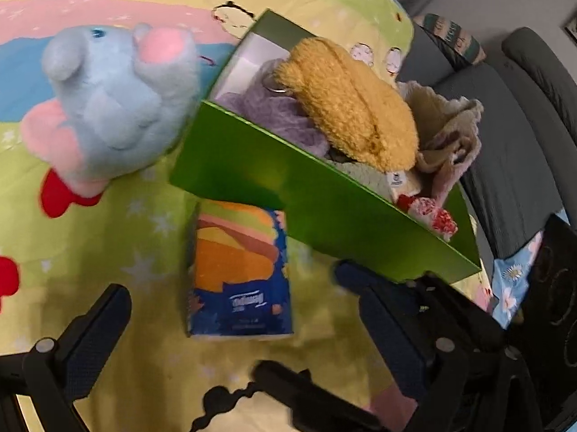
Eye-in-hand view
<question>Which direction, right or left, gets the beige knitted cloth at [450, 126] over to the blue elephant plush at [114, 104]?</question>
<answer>Left.</answer>
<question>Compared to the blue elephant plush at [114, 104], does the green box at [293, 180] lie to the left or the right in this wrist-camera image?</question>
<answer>Right.</answer>
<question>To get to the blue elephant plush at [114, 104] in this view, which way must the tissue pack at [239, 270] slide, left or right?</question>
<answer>Left.</answer>
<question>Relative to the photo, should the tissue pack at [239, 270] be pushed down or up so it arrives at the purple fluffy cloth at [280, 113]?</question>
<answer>Up.</answer>
